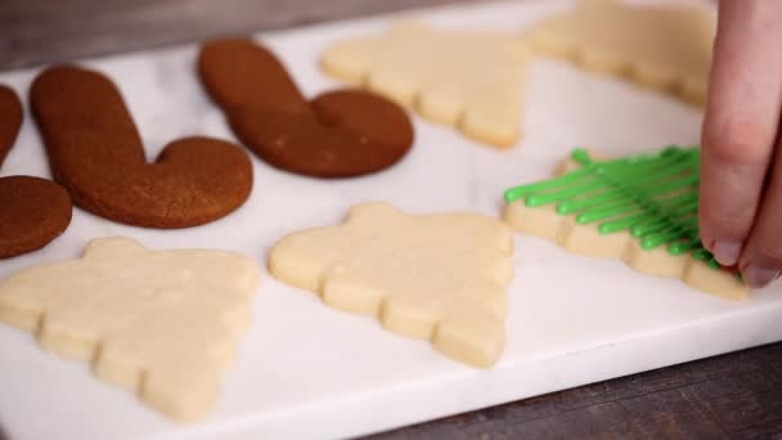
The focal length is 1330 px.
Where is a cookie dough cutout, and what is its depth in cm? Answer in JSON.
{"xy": [410, 275], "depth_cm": 39.9}
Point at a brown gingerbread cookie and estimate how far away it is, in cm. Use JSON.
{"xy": [122, 164], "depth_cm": 42.4}
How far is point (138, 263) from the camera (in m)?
0.395
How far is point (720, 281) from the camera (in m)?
0.411
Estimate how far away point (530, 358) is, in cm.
38.5
